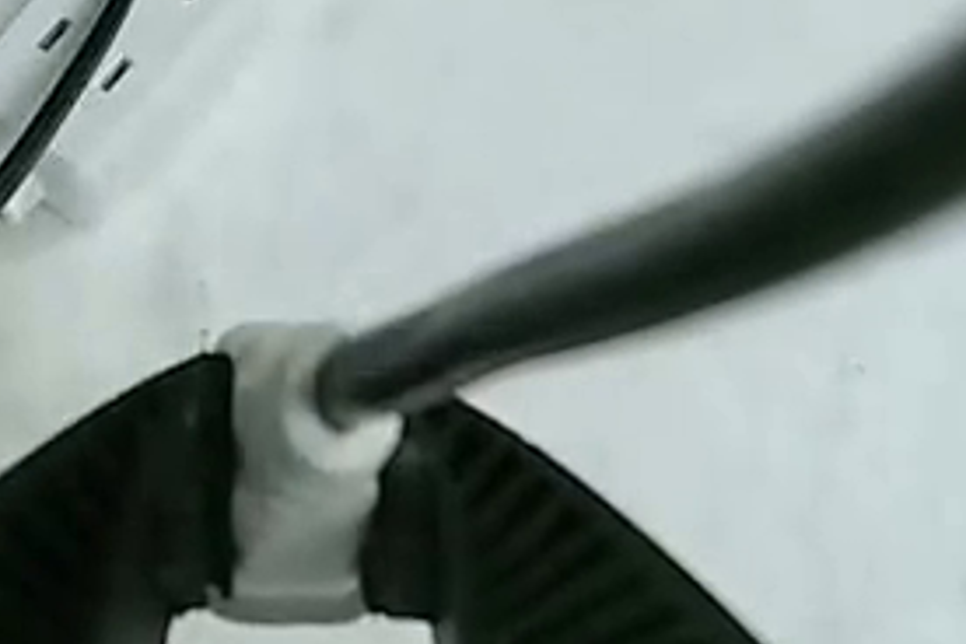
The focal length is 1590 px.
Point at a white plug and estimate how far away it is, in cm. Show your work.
Location: (278, 519)
Edge pixels: (237, 473), (381, 471)
Size in pixels = √((381 − 237)² + (473 − 471)²) = 144 px
Physical size ≈ 1.1 cm
Depth = focal length × physical size / size in pixels = 1590 × 1.1 / 144 = 12.1 cm
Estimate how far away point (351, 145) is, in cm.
27.1
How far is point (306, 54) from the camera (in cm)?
27.9
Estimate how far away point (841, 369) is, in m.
0.261
